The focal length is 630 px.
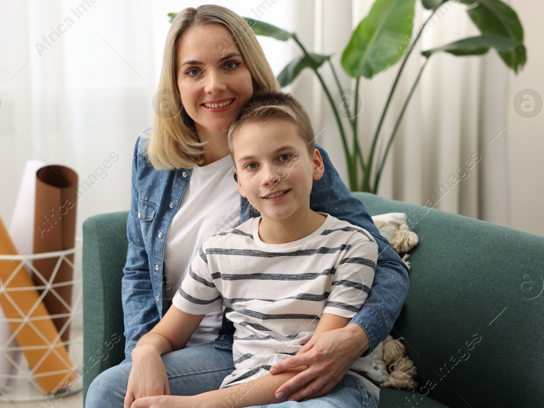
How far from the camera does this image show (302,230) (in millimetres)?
1144

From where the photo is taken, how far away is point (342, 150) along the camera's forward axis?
2823 mm

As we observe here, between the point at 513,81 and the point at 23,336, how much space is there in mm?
2572

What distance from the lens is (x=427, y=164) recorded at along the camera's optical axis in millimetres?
3095

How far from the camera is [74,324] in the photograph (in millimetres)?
2594

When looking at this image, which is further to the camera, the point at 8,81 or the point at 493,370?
the point at 8,81

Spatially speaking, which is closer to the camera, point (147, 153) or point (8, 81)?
point (147, 153)

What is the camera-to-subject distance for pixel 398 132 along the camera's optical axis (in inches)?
117

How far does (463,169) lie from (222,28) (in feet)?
7.09

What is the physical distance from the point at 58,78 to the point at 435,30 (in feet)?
5.62

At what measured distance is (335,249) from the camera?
3.66 ft

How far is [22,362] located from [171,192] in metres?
1.14

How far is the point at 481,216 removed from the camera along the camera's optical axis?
318 centimetres

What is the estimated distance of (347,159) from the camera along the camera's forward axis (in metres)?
2.62

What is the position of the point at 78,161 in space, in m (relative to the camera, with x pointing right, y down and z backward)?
(-0.77, -0.17, -2.49)

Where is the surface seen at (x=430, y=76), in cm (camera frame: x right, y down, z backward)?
(75, -61, -300)

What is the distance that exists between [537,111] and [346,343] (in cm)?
275

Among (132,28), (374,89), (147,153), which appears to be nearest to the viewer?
(147,153)

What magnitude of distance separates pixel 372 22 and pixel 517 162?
1473 mm

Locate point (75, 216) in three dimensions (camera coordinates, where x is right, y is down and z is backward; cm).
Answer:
(-64, 4, -205)

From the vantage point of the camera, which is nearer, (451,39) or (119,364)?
(119,364)

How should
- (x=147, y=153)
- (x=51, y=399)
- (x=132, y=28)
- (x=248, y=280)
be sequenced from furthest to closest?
(x=132, y=28), (x=51, y=399), (x=147, y=153), (x=248, y=280)

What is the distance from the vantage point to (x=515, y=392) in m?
1.21
